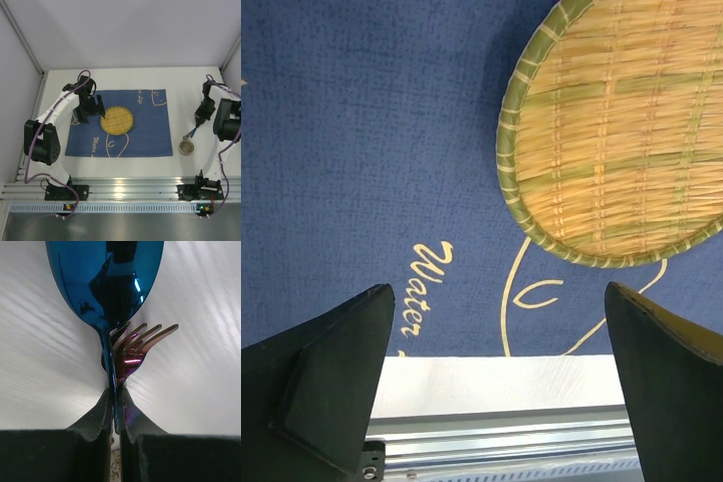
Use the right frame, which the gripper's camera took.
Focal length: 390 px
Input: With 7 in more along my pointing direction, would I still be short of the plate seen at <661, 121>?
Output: no
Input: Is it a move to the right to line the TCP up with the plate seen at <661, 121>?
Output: yes
